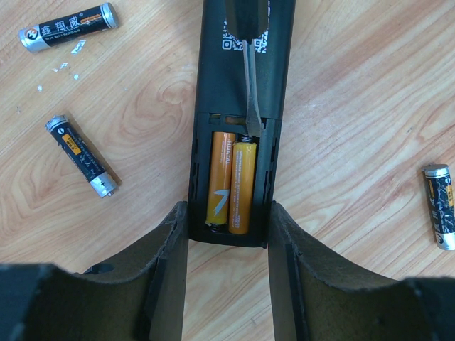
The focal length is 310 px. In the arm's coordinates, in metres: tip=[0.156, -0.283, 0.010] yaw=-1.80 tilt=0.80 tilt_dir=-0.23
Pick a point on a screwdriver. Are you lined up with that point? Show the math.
Screwdriver: at (245, 18)
Spot straight below the gripper: (229, 209)
Error right in the image ≈ 0.004 m
Error up in the image ≈ 0.070 m
Image right, in the arm's axes = (cos(yaw), sin(yaw)) = (cos(-1.80), sin(-1.80)) = (-0.227, -0.974)
Image up, in the arm's axes = (-sin(yaw), cos(yaw)) = (0.974, -0.227)
Move = error right × image right + error up × image up = 0.004 × (-0.227, -0.974) + 0.070 × (0.974, -0.227) = (0.067, -0.020) m
New position = tip + move = (0.156, -0.283) + (0.067, -0.020) = (0.223, -0.303) m
Length of the move = √(0.067² + (-0.020)²) = 0.070 m
Lined up (within 0.02 m)? 0.070 ≥ 0.02, so no
